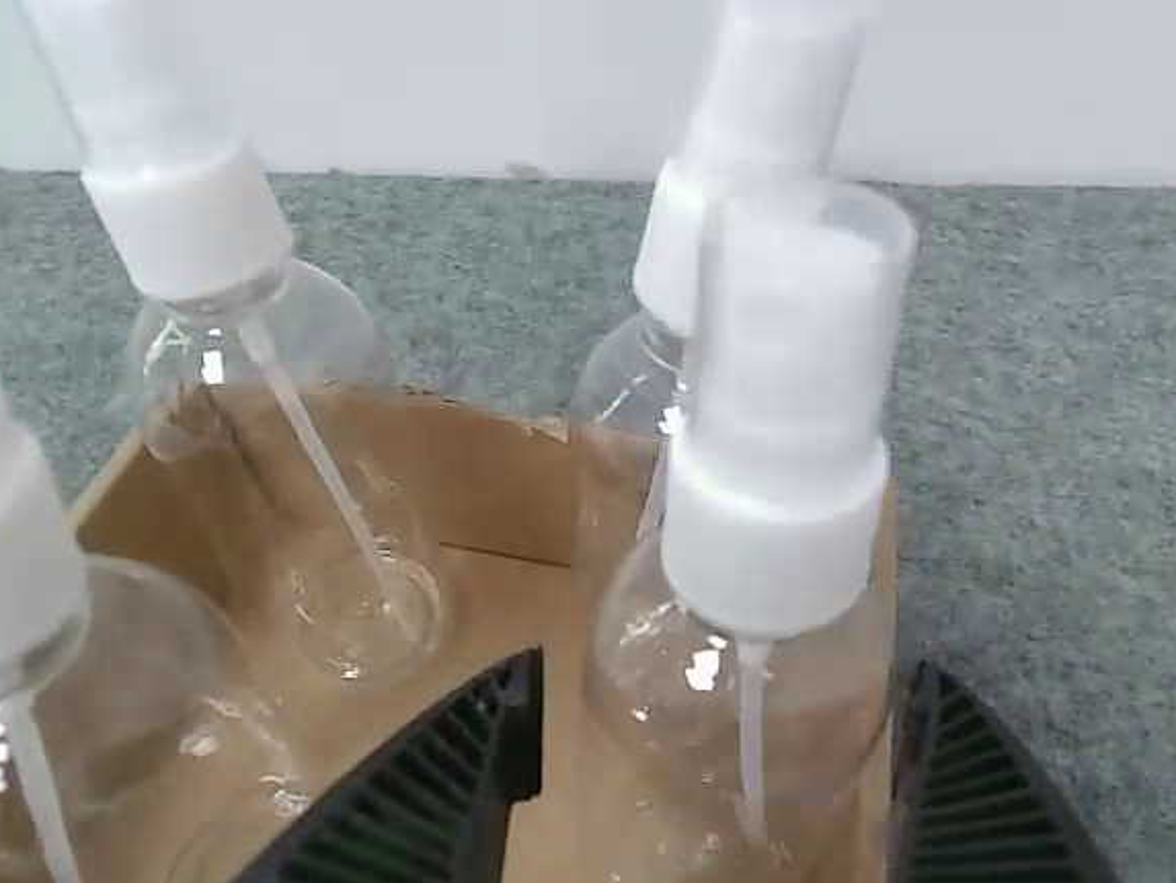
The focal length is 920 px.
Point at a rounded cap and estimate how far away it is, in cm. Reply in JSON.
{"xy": [177, 185], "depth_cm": 12.3}
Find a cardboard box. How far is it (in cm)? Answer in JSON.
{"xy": [487, 477], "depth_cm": 21.6}
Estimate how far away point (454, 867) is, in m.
0.090
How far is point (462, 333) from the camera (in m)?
0.300
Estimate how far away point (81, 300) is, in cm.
30.7
